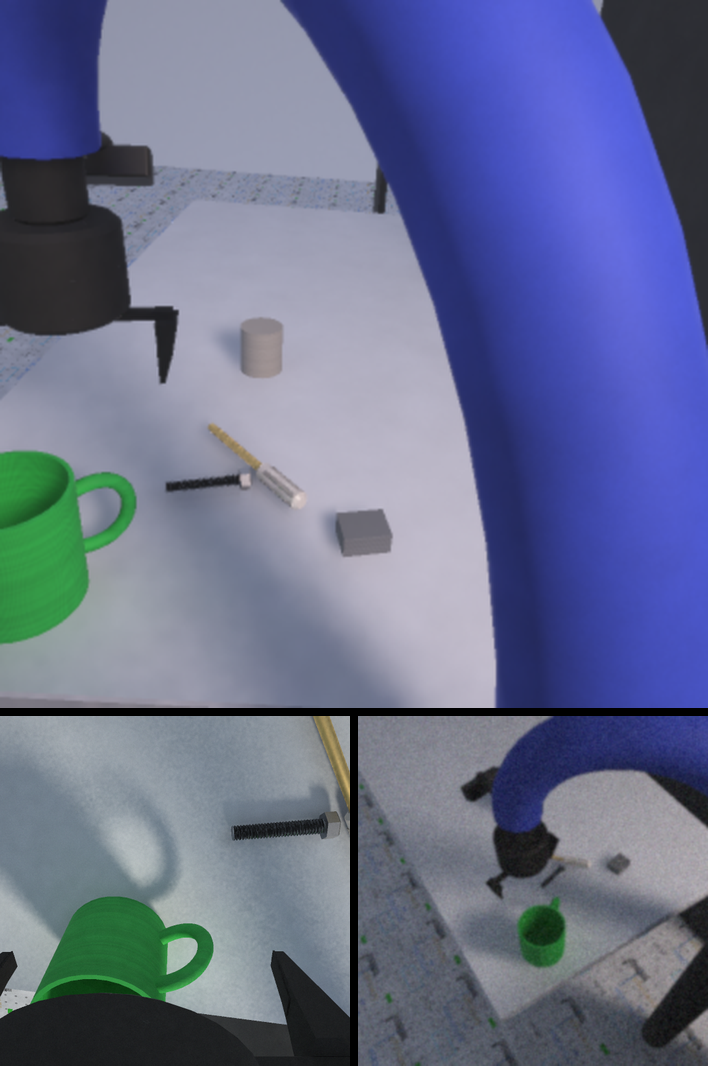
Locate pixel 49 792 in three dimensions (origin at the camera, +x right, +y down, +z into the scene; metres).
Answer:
(-0.078, -0.061, 0.222)

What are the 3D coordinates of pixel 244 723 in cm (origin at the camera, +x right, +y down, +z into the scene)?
(4.0, -9.6, 20.2)

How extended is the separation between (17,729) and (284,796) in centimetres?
16.4

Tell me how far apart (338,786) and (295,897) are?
0.08m

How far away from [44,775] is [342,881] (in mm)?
211

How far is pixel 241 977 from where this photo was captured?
0.29 metres

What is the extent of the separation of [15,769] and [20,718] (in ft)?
0.10

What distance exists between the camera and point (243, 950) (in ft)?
0.92

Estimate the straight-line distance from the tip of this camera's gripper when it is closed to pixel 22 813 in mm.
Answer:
142

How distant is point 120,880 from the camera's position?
25.1 cm

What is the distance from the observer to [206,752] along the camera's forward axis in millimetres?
210

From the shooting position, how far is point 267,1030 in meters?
0.70

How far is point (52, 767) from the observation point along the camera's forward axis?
215mm

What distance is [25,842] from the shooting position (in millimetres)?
238

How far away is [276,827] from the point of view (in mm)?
220

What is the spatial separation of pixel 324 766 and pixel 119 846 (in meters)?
0.14

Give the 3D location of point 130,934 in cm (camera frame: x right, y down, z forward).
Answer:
(-2.8, 2.7, 22.3)

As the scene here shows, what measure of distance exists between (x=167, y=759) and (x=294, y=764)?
0.08 meters

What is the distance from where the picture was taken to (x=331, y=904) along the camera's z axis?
26.0 cm
